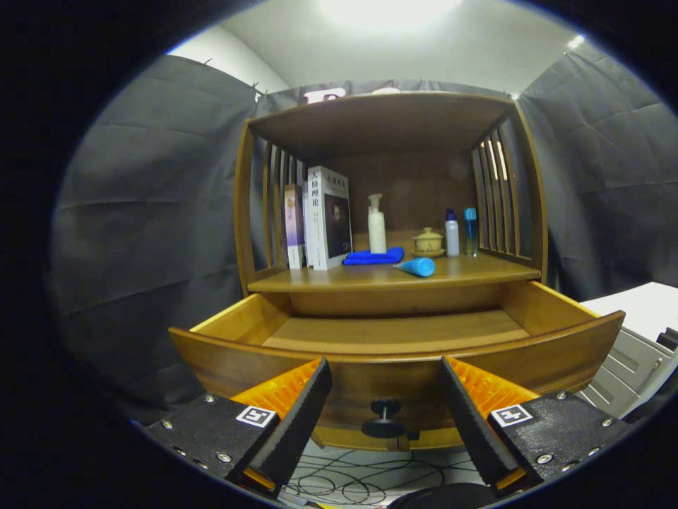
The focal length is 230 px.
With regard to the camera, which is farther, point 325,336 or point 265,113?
point 265,113

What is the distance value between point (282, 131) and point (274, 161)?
0.337 feet

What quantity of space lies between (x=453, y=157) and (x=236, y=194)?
2.063 ft

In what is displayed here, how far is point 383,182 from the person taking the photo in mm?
684

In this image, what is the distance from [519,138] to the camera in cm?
27.4

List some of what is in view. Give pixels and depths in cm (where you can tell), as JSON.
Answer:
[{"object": "small black round knob", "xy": [383, 417]}, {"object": "wooden worktop", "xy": [378, 276]}, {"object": "brown wooden cabinet", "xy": [388, 127], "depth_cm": 47.2}, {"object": "pulled-out wooden drawer", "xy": [391, 333], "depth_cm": 39.1}, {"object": "desk", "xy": [490, 273], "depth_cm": 32.2}]

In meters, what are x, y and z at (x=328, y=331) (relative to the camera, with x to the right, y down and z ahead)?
(-0.027, 0.172, 0.436)

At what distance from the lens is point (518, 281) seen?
32.2 cm

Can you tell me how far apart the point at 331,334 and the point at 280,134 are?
1.728ft

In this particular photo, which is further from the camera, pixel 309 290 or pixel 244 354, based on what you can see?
pixel 309 290

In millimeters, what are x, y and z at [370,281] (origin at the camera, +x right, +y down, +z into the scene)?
(51, 50, 375)

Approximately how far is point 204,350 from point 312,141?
0.579 meters

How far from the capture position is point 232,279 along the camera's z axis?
1.010 m

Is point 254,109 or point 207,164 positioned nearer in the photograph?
point 207,164

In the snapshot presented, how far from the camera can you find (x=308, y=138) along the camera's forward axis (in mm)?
525

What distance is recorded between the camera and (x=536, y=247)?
0.944ft

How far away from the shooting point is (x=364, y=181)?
69.9 cm

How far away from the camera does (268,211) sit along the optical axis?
1.688 feet
